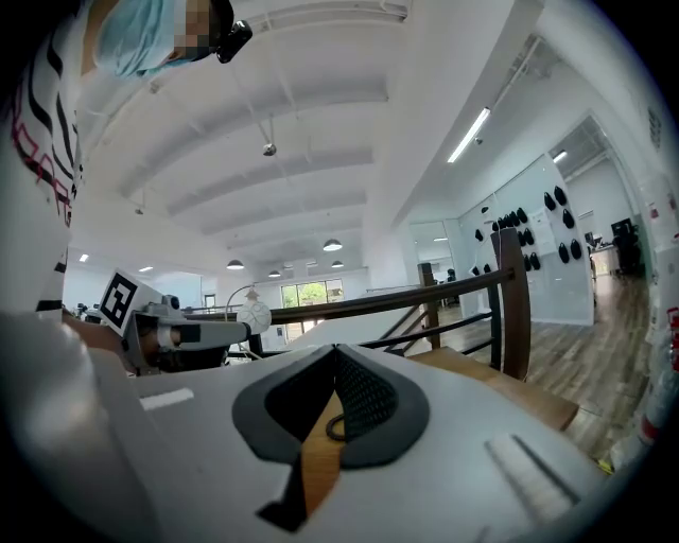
2 m — is the surface at [188, 245] closer than that to the camera? Write 1 for yes and 0 for no.
=> 0
Estimate depth: the surface at [328, 170]. (in m) A rough figure will do.
=> Estimated at 3.3 m.
Is the surface at [466, 267] located more distant from the camera compared to the surface at [276, 192]? Write 1 for yes and 0 for no.
=> 0
how far apart the surface at [361, 299] and the surface at [188, 245]
(in m) A rough figure will do.
=> Just about 6.4 m.
Is the surface at [361, 299] nearer the camera than the surface at [346, 163] is? Write 1 for yes and 0 for no.
=> 1
If I'm looking through this camera, how far away is the surface at [450, 222]? (in m) A rough figure will do.
=> 3.5 m.
dist the surface at [450, 222] to the surface at [328, 170]? (in m) A rough figure will do.
=> roughly 3.2 m
Please compute the straight-line distance between the surface at [276, 192] and the surface at [466, 267]. (in m) A rough figure will do.
=> Looks like 5.0 m.
